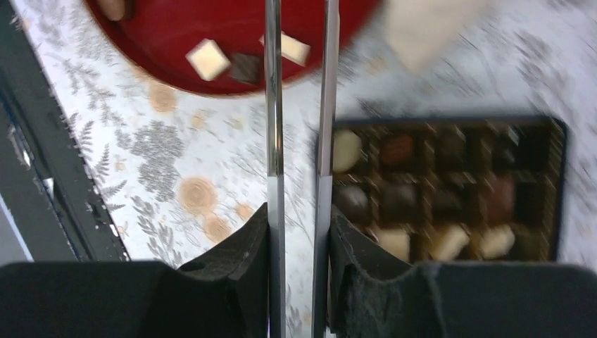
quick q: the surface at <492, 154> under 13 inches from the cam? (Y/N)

Y

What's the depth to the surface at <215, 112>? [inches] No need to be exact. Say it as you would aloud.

twelve inches

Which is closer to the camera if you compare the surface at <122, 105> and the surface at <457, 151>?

the surface at <457, 151>

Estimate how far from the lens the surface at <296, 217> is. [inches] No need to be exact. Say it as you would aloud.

twelve inches

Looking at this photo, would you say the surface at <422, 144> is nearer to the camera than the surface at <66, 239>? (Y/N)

Y

